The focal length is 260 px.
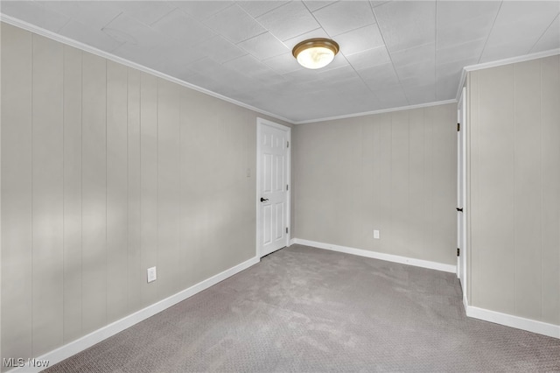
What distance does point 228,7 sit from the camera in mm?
1456

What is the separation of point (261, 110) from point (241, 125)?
506 mm

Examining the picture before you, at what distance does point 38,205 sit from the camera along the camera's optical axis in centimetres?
169

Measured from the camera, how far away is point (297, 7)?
1.45 meters

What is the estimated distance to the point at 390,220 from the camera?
3.77 metres

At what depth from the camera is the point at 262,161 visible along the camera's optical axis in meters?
3.83

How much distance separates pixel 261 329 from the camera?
2133 millimetres

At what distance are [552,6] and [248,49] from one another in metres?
1.84

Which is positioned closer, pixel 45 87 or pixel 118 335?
pixel 45 87

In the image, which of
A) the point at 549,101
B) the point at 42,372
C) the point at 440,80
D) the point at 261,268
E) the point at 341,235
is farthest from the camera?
the point at 341,235

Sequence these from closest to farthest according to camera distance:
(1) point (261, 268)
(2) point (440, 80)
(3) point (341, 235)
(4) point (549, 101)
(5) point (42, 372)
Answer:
1. (5) point (42, 372)
2. (4) point (549, 101)
3. (2) point (440, 80)
4. (1) point (261, 268)
5. (3) point (341, 235)

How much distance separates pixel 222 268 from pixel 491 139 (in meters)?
3.02

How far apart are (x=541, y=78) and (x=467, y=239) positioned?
56.3 inches

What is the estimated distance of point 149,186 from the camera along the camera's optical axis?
2344mm

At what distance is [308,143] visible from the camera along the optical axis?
449 centimetres

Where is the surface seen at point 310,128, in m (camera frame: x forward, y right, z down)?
(4.46, 0.52, -1.01)

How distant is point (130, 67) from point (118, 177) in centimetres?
93

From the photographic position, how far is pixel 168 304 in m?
2.50

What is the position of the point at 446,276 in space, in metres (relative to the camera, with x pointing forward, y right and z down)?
(3.22, 2.08, 1.12)

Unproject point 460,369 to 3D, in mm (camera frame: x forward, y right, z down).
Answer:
(1706, 1194, 1206)

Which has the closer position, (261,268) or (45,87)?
(45,87)

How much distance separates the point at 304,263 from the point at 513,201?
2.43 m
